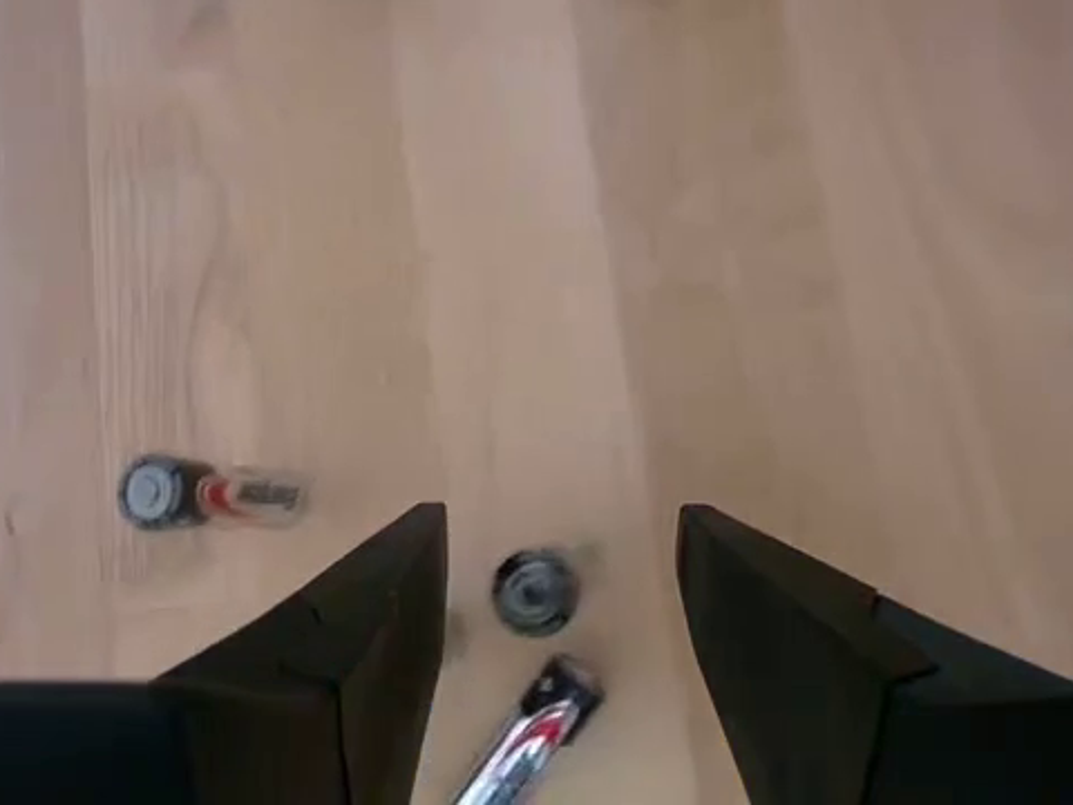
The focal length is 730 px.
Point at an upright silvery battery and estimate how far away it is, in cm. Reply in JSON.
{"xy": [535, 591], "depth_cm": 11.6}
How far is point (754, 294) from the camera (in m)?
0.164
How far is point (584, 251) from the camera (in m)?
0.174
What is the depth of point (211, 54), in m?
0.206
